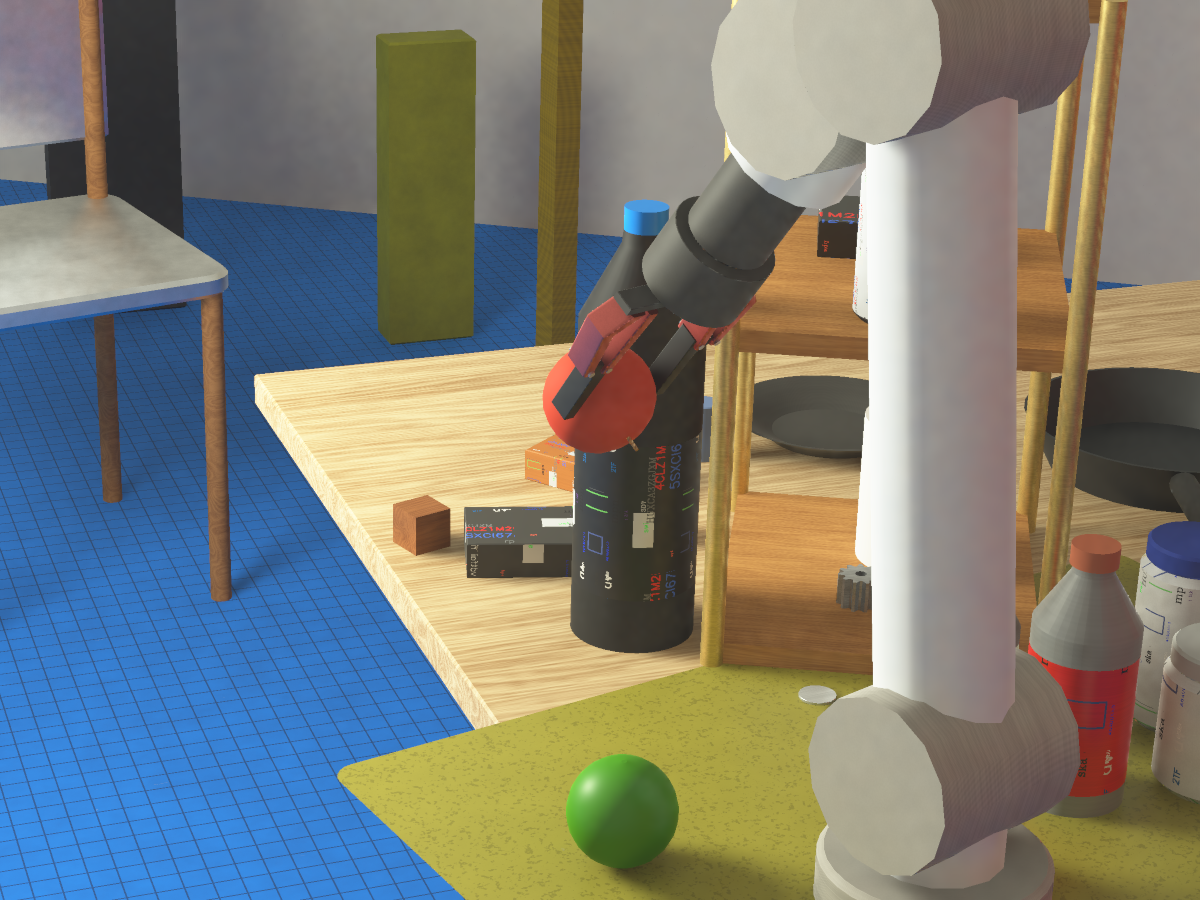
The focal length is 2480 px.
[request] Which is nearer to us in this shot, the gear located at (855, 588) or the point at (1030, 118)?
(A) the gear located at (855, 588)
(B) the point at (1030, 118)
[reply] (A) the gear located at (855, 588)
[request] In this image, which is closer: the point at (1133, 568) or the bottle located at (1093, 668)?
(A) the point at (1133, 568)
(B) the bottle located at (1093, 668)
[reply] (B) the bottle located at (1093, 668)
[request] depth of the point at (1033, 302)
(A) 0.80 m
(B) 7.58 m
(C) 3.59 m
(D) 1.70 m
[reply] (D) 1.70 m
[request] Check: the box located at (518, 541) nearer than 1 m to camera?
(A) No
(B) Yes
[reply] (A) No
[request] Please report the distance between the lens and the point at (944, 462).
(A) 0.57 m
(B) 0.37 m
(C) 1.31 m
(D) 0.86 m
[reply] (C) 1.31 m
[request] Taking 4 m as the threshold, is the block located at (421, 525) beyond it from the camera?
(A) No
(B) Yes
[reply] (A) No
